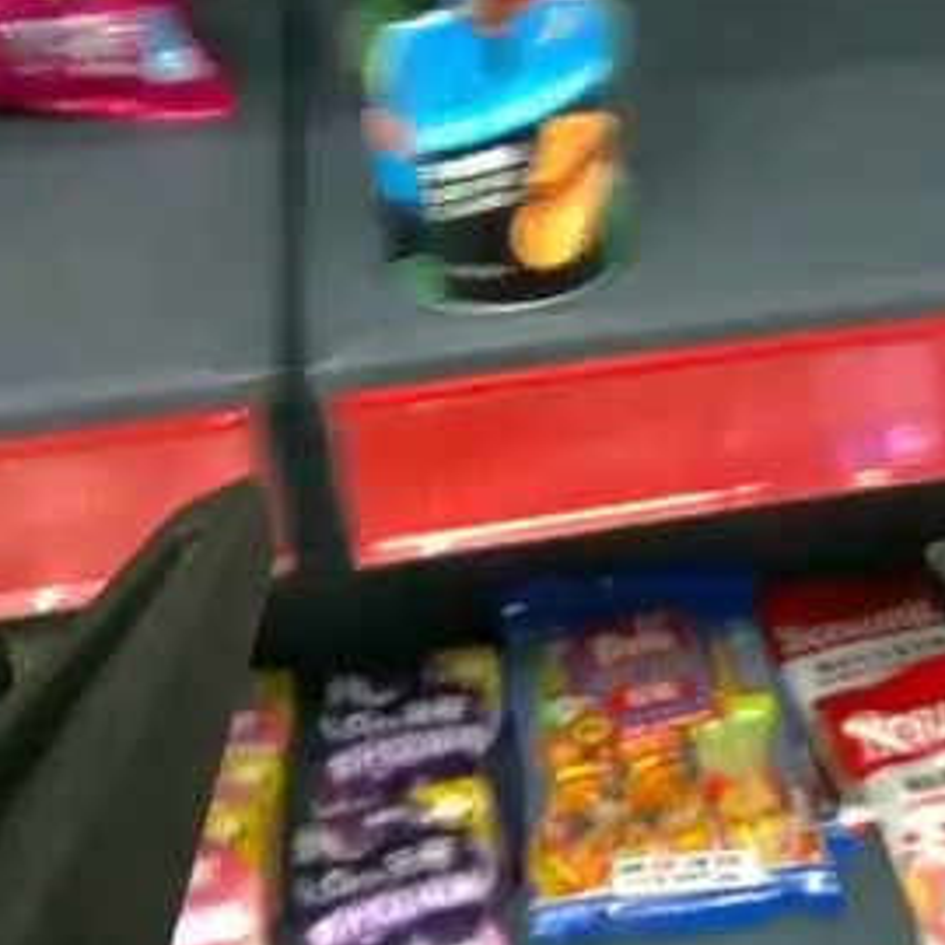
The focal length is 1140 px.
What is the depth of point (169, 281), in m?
0.290
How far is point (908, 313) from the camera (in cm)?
27.0
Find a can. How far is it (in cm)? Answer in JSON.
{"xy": [488, 19], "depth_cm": 23.2}
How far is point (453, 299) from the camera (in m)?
0.275
